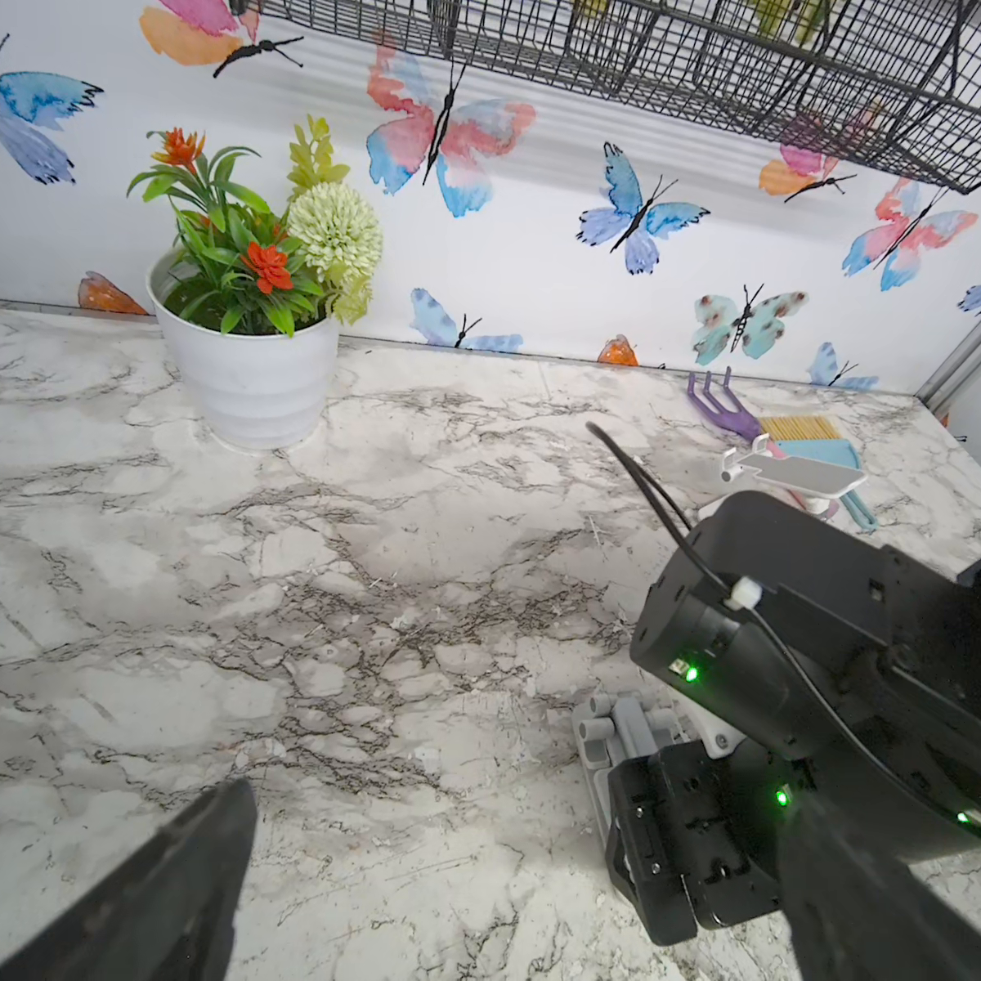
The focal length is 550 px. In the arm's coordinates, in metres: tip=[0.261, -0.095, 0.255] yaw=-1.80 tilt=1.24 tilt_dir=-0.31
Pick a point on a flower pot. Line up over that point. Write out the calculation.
Flower pot: pixel (257, 382)
Spot straight below the gripper: (385, 972)
Offset right in the picture ≈ -0.142 m
Offset up in the picture ≈ 0.296 m
Picture right, in the arm's axes = (cos(yaw), sin(yaw)) = (cos(-1.80), sin(-1.80)) = (-0.227, -0.974)
Picture up, in the arm's axes = (-sin(yaw), cos(yaw)) = (0.974, -0.227)
Move = offset right × picture right + offset up × picture up = -0.142 × (-0.227, -0.974) + 0.296 × (0.974, -0.227) = (0.321, 0.071) m
New position = tip + move = (0.261, -0.095) + (0.321, 0.071) = (0.582, -0.024) m
Length of the move = √(0.321² + 0.071²) = 0.329 m
Lined up before the move (within 0.02 m)? 0.329 ≥ 0.02, so no
